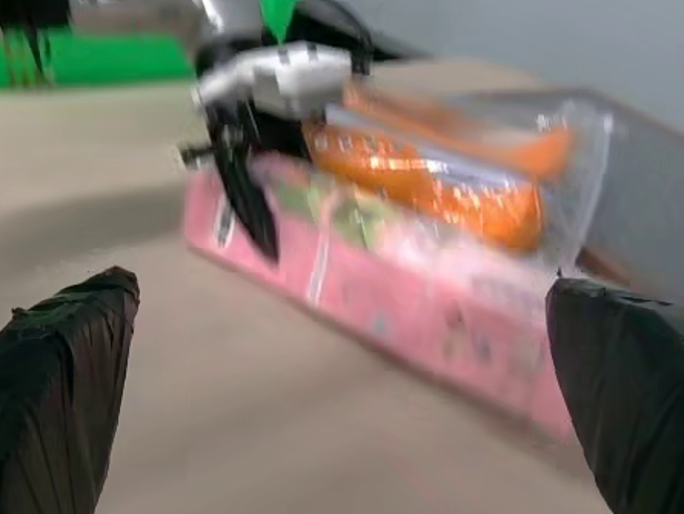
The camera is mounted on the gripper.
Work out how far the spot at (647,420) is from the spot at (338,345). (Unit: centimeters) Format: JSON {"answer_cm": 27.5}
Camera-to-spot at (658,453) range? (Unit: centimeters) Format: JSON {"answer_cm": 7.5}
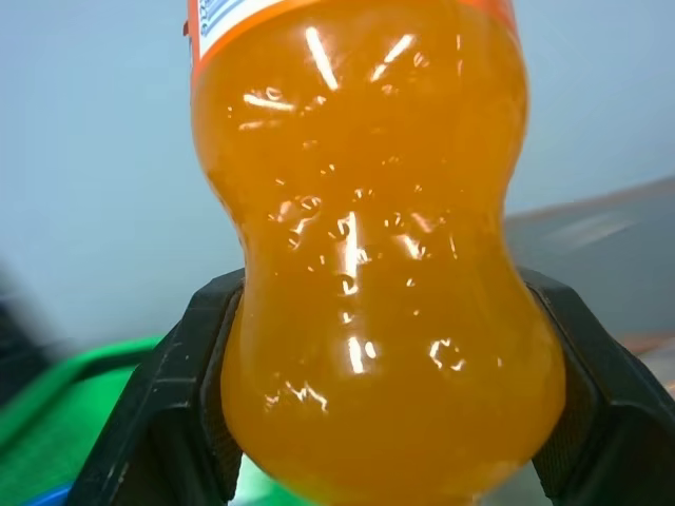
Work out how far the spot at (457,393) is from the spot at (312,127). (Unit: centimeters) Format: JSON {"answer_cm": 4.3}
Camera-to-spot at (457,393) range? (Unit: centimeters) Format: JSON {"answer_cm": 5.8}
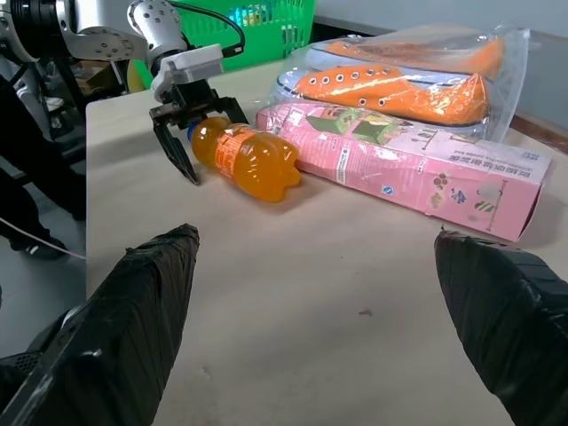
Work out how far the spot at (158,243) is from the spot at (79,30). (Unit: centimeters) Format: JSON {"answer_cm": 36.1}
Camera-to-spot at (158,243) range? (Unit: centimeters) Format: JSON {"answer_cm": 8.5}
